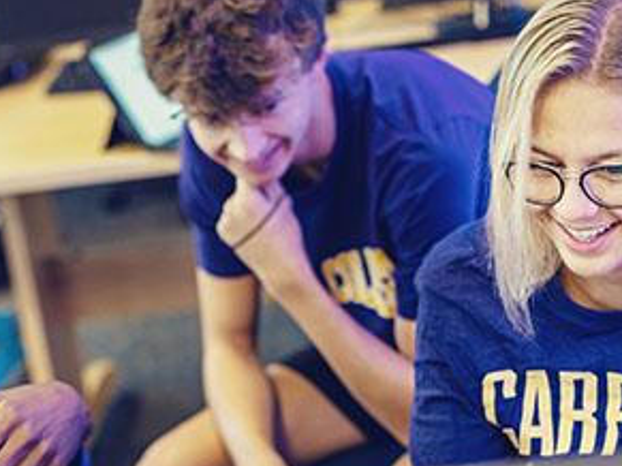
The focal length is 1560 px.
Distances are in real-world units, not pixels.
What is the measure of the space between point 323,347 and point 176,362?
1.50 meters

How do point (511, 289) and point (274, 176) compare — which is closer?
point (511, 289)

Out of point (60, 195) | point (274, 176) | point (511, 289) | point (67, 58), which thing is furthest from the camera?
point (60, 195)

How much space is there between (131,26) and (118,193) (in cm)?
149

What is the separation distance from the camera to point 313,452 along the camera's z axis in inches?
85.1

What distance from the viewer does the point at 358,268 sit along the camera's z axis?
6.63 feet

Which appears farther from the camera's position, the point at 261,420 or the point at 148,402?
the point at 148,402

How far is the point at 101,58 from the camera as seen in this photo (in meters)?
2.64

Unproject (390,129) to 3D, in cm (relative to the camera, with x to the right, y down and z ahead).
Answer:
(9, -12, 190)

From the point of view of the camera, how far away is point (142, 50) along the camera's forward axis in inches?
74.6

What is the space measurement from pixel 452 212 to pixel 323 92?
213 millimetres

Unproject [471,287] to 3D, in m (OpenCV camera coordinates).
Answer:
(0.15, 0.05, 1.43)

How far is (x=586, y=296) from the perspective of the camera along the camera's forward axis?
55.1 inches

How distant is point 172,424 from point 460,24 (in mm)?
1005

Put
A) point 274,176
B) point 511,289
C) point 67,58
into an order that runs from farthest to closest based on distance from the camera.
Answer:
point 67,58
point 274,176
point 511,289

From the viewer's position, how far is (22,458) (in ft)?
5.04

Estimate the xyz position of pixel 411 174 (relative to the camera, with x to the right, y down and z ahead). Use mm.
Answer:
(119, -70, 1874)

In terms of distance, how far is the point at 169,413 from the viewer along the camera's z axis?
3.23 meters

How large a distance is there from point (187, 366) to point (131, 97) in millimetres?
1024

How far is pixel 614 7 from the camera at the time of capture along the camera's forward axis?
1315 mm

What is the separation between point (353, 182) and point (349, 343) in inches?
8.0

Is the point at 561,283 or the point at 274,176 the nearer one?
the point at 561,283

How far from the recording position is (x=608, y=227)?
132 centimetres
